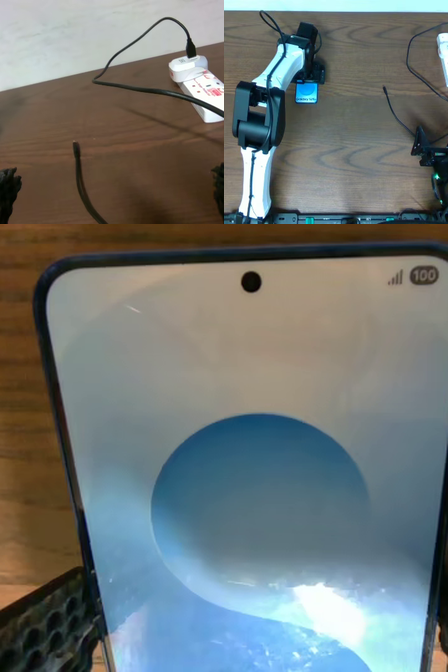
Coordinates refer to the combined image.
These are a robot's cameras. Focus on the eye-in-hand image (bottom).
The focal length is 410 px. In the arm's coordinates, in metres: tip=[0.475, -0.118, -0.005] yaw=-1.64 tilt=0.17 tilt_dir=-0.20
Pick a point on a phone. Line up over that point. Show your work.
Phone: at (255, 411)
Going straight down, the gripper lands at: (260, 591)
Error right in the picture ≈ -0.001 m
Error up in the picture ≈ 0.045 m
Picture right, in the arm's axes = (cos(yaw), sin(yaw)) = (cos(-1.64), sin(-1.64)) = (-0.069, -0.998)
Picture up, in the arm's axes = (-sin(yaw), cos(yaw)) = (0.998, -0.069)
Move = error right · picture right + error up · picture up = -0.001 · (-0.069, -0.998) + 0.045 · (0.998, -0.069) = (0.045, -0.002) m
New position = tip + move = (0.475, -0.118) + (0.045, -0.002) = (0.520, -0.120) m
Distance to move = √(0.045² + (-0.002)²) = 0.045 m
Already lined up (within 0.02 m)? 0.045 ≥ 0.02, so no
